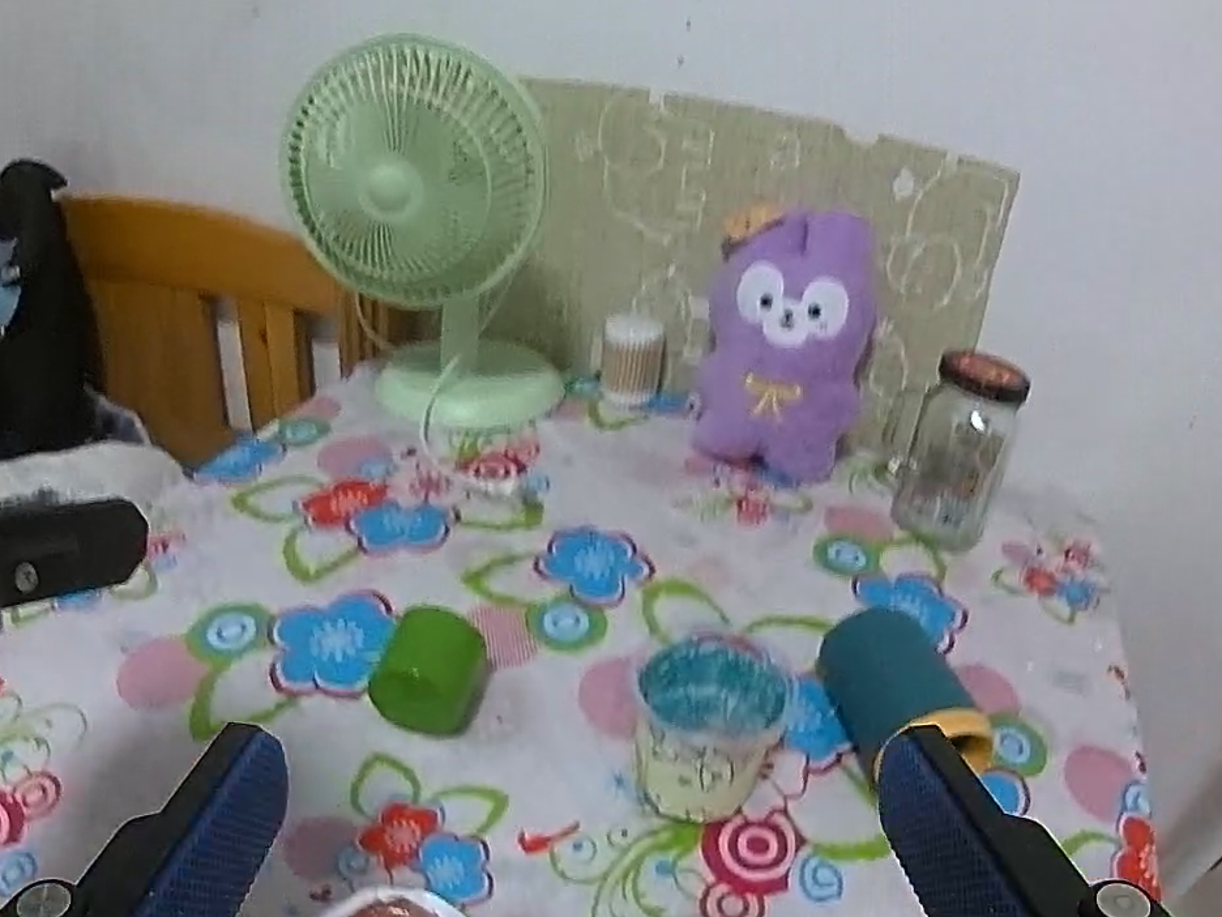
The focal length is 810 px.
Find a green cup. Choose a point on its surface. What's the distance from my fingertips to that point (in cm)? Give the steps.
Where the fingertips would meet: pixel (588, 737), depth ≈ 12.9 cm
Green cup: pixel (431, 670), depth ≈ 37.9 cm
Forward = object depth − fingertip depth = 37.9 − 12.9 = 25.0 cm
Right of the fingertips ≈ -7.3 cm
Down from the fingertips ≈ 3.8 cm
Straight-line distance = √(forward² + right² + down²) = √(25.0² + (-7.3)² + 3.8²) = 26.3 cm
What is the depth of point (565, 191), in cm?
71.9
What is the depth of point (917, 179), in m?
0.59
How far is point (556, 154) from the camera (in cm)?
70.4
